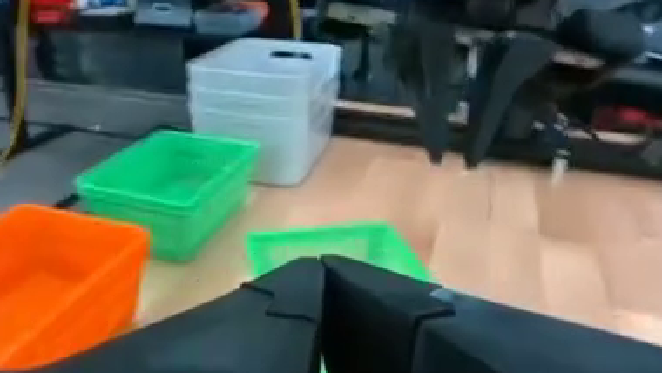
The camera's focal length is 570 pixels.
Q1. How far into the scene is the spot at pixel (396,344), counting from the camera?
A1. Measured from the camera, the spot at pixel (396,344) is 0.071 m away.

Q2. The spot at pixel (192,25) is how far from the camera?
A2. From the viewpoint of this photo, the spot at pixel (192,25) is 2.069 m away.

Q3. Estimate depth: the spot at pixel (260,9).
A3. The spot at pixel (260,9) lies at roughly 2.139 m from the camera.

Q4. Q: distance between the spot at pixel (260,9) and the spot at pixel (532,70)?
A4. Taking depth into account, the spot at pixel (260,9) and the spot at pixel (532,70) are 1.937 m apart.

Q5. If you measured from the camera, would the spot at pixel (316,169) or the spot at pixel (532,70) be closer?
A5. Between the spot at pixel (316,169) and the spot at pixel (532,70), the one that comes first in depth is the spot at pixel (532,70).

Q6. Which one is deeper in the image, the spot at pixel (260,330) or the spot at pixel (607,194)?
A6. Of the spot at pixel (607,194) and the spot at pixel (260,330), the one sitting further away is the spot at pixel (607,194).

